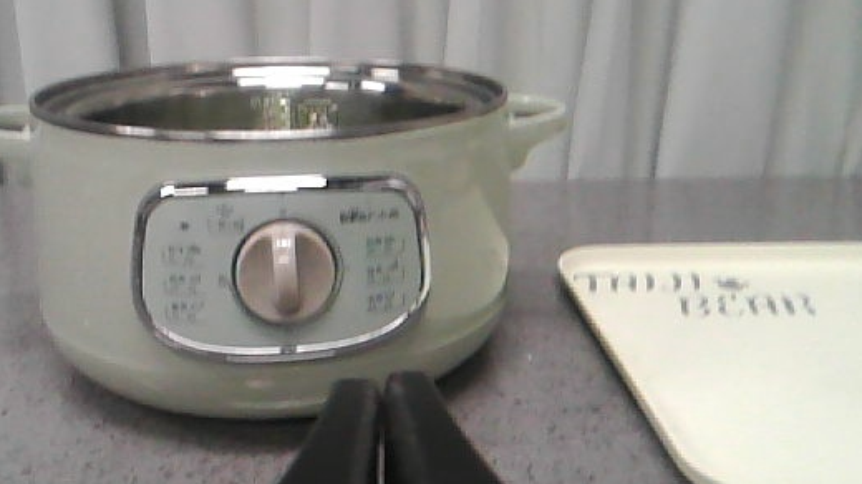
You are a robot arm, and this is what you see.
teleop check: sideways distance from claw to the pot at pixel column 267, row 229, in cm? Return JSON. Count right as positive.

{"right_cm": -4}

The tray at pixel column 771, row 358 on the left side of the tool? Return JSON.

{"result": false}

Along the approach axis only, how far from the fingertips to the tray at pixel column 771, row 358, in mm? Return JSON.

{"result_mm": 268}

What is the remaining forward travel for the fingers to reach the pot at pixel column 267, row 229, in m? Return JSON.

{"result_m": 0.19}

